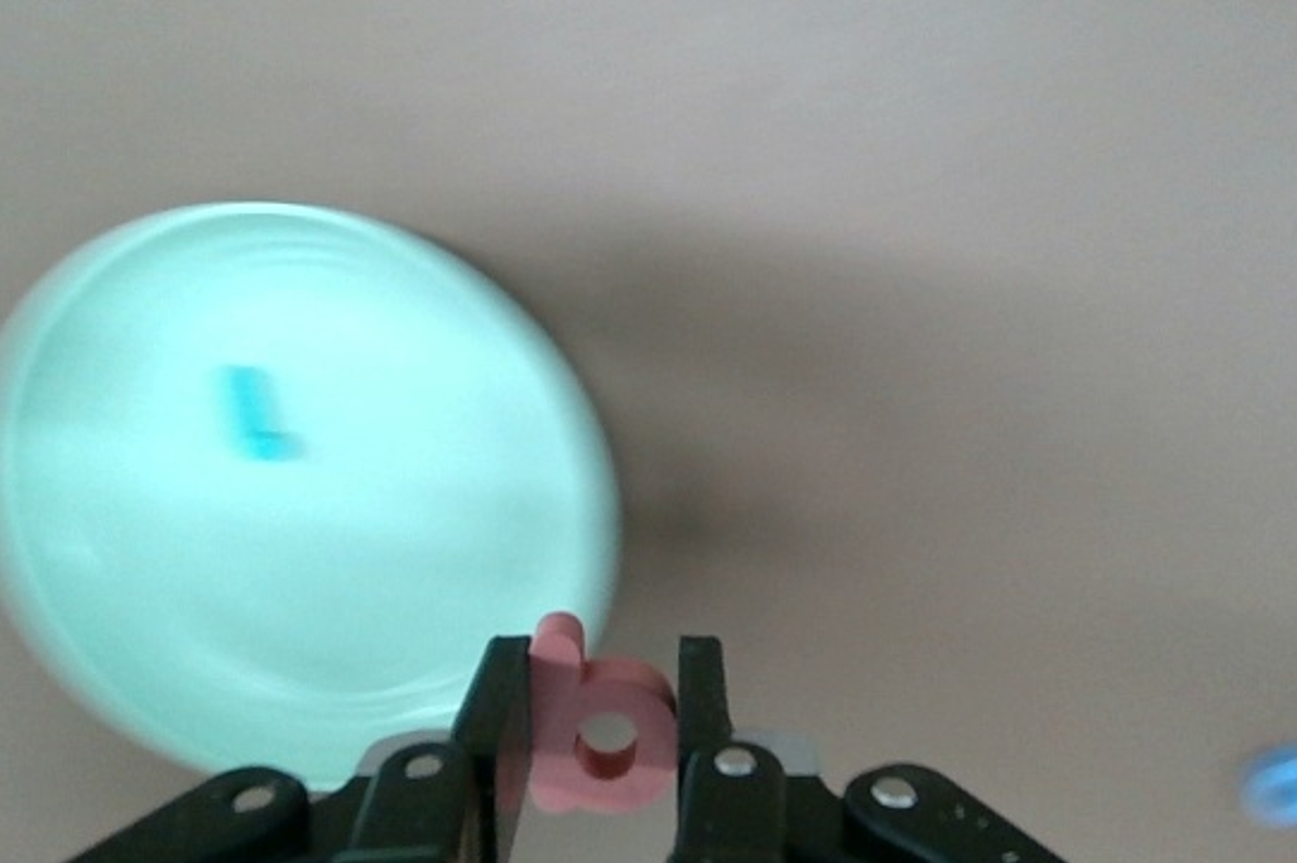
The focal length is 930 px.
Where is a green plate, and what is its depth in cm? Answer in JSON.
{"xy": [128, 545], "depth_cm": 31.4}
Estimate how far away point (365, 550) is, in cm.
31.2
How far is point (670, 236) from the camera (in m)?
0.288
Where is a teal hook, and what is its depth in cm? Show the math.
Pixel: (250, 413)
Edge pixels: (233, 366), (276, 458)
Size in the image = √((276 − 233)² + (458 − 366)²) = 102 px
Real size ≈ 3.3 cm
Distance = focal length × real size / size in the image = 930 × 3.3 / 102 = 30.1 cm
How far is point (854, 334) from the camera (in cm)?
29.1
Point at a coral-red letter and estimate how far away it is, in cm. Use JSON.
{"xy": [602, 732], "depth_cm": 15.9}
